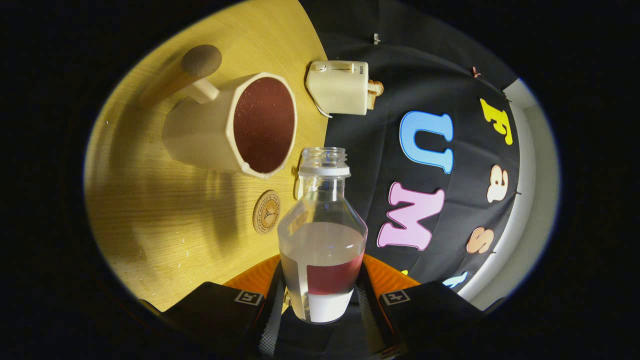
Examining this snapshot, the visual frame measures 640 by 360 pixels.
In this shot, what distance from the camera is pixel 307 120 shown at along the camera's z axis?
0.436 metres

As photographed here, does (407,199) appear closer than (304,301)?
No

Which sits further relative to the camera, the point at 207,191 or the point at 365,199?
the point at 365,199

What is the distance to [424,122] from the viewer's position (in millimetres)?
611

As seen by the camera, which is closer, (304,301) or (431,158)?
(304,301)

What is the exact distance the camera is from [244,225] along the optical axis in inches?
9.13

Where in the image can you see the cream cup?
(235, 125)

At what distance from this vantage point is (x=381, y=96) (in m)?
0.629

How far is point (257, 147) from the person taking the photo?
128mm

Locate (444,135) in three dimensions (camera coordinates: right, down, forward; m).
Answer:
(0.584, -0.285, 0.598)

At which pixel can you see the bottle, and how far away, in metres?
(322, 235), 0.090 metres

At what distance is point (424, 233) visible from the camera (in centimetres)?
66.0

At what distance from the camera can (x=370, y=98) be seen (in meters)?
0.389

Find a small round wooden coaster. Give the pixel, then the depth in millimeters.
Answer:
[266, 211], 282 millimeters

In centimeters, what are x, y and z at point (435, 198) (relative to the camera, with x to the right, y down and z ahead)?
(52.4, 6.3, 63.8)

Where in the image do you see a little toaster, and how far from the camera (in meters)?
(340, 87), 0.321 meters

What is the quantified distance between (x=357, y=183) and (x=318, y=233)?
0.626m

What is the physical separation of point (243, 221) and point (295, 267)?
0.574ft

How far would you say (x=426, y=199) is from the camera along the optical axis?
64.8 centimetres

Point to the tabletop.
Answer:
[165,235]

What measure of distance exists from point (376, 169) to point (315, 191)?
63.1 centimetres

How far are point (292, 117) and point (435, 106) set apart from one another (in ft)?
2.769
